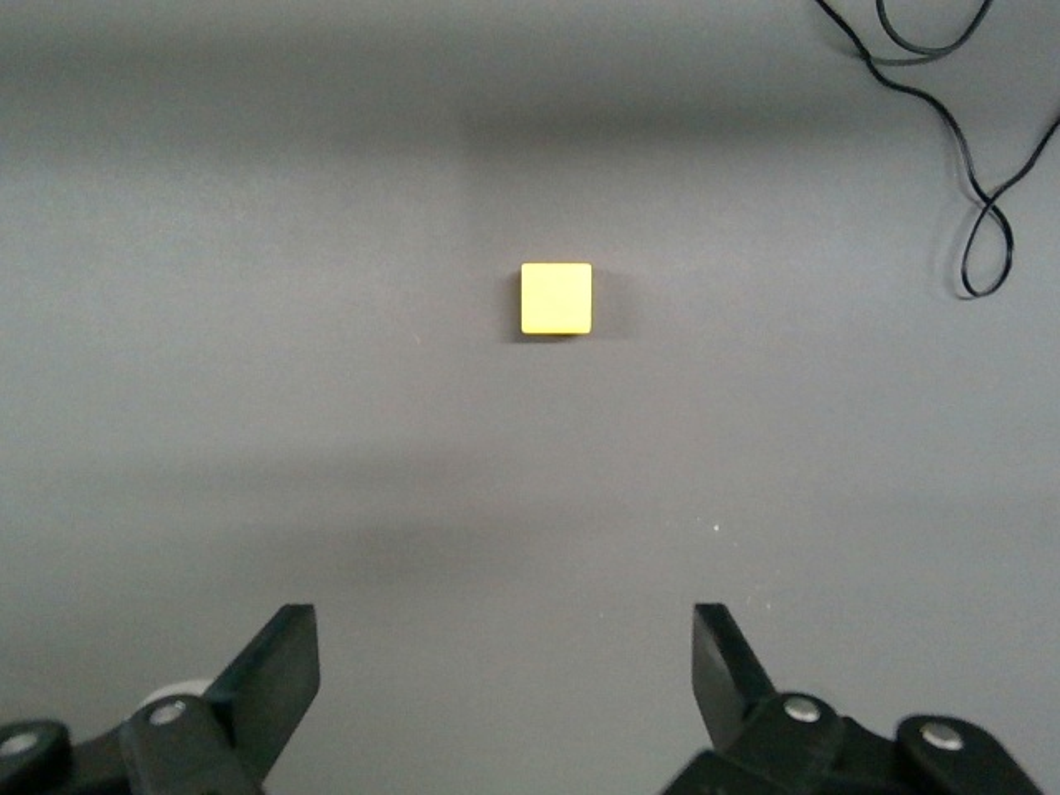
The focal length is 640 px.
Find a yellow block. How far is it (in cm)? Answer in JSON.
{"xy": [557, 289], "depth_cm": 45.9}
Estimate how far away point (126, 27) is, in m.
0.484
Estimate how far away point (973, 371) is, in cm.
51.3
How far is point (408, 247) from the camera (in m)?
0.507
